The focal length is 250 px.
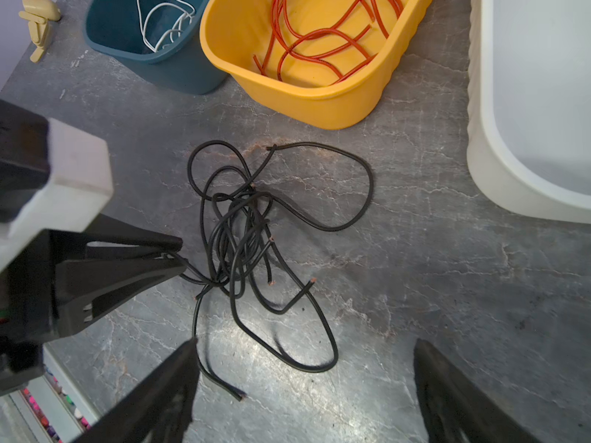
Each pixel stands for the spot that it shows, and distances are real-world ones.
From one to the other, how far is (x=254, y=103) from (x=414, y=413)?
10.95 inches

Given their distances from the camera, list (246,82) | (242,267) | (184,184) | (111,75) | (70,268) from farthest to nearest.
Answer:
(111,75), (184,184), (242,267), (246,82), (70,268)

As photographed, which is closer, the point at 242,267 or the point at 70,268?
the point at 70,268

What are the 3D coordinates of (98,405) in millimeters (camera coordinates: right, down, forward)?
(-183, 161, 245)

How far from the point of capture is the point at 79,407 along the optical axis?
0.833 ft

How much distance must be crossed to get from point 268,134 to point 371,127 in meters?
0.097

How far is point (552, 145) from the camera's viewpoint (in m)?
0.163

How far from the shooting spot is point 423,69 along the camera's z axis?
20.4 cm

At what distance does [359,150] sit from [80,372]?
0.336 m

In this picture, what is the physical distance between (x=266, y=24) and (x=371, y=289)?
262mm

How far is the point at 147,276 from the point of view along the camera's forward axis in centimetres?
17.7

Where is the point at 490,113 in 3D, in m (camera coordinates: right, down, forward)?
(0.100, -0.052, 0.122)

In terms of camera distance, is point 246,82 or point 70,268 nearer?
point 70,268

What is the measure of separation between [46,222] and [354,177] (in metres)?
0.184

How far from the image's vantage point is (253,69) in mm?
250

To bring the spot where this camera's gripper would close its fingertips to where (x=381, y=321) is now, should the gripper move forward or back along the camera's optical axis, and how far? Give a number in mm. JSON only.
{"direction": "forward", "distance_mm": 84}

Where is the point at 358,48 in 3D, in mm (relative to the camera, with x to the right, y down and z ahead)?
(57, -147, 217)

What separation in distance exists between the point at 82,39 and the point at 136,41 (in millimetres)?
164

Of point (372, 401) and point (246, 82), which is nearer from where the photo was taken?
point (372, 401)

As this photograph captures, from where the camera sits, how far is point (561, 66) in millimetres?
169

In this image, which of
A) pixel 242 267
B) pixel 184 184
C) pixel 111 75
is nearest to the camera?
pixel 242 267

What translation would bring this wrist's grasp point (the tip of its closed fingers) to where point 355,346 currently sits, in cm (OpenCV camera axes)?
(4.1, 3.8, 8.7)

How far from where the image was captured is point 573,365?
14.3 cm

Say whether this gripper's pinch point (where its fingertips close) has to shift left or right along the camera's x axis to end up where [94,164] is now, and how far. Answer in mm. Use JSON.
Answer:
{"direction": "left", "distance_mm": 81}

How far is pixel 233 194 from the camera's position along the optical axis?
0.768 feet

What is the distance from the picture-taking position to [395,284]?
182 millimetres

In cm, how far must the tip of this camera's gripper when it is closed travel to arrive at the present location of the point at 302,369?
11.0
